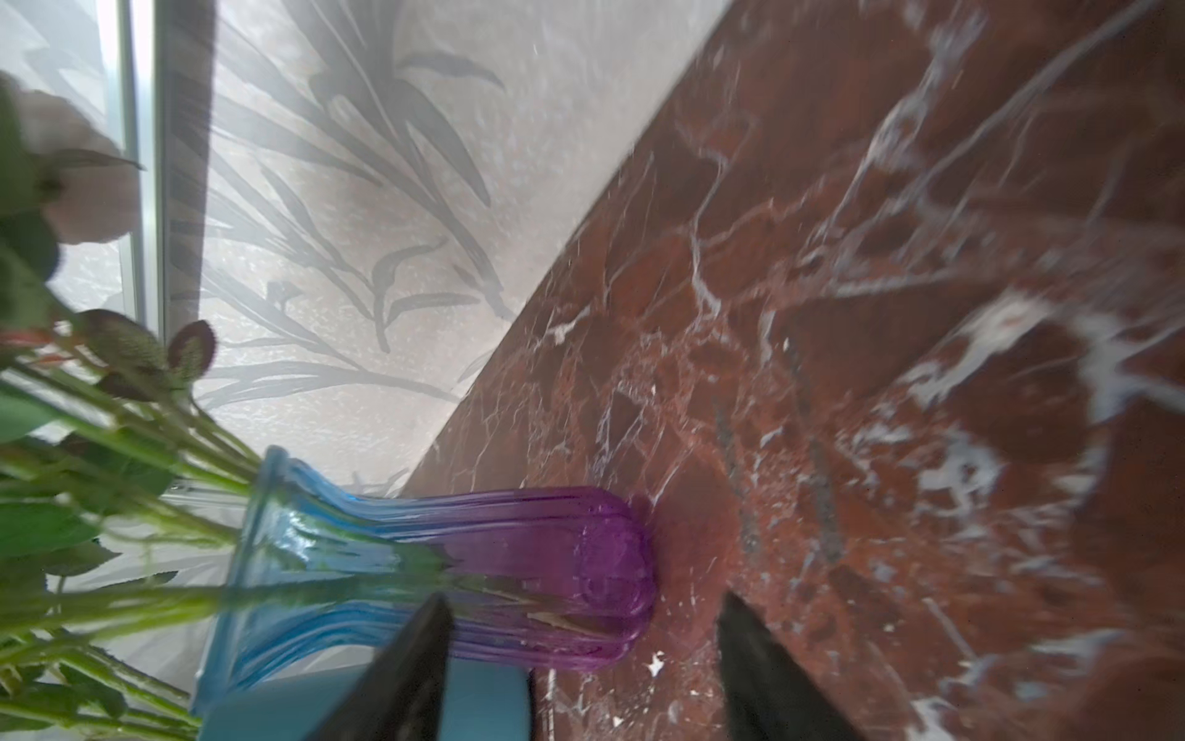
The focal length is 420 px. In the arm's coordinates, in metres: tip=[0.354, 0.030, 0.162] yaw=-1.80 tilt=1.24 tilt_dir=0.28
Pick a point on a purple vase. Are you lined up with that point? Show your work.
Purple vase: pixel (537, 562)
Spot straight below the gripper: (873, 610)
Error right in the image ≈ -0.139 m
Error up in the image ≈ 0.025 m
Image right, in the arm's axes = (cos(yaw), sin(yaw)) = (cos(-1.80), sin(-1.80)) = (-0.227, -0.974)
Image up, in the arm's axes = (-sin(yaw), cos(yaw)) = (0.974, -0.227)
Move = error right · image right + error up · image up = -0.139 · (-0.227, -0.974) + 0.025 · (0.974, -0.227) = (0.056, 0.130) m
Target = tip + move = (0.354, 0.030) + (0.056, 0.130) = (0.410, 0.160) m
Length of the move = √(0.056² + 0.130²) = 0.142 m
Lined up (within 0.02 m)? 0.142 ≥ 0.02, so no
